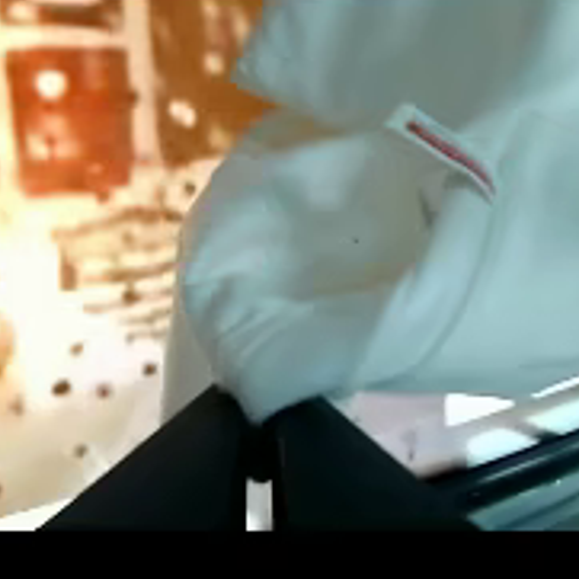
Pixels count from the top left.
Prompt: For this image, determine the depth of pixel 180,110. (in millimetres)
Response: 261 mm

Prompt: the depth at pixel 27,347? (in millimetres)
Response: 251 mm

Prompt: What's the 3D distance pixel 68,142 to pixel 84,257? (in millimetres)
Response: 39 mm

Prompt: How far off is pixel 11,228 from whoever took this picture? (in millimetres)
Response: 241 mm

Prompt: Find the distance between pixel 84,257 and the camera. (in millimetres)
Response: 256 mm

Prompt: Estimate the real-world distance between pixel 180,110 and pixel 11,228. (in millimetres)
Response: 70 mm

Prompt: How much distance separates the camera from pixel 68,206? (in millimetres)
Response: 249 mm

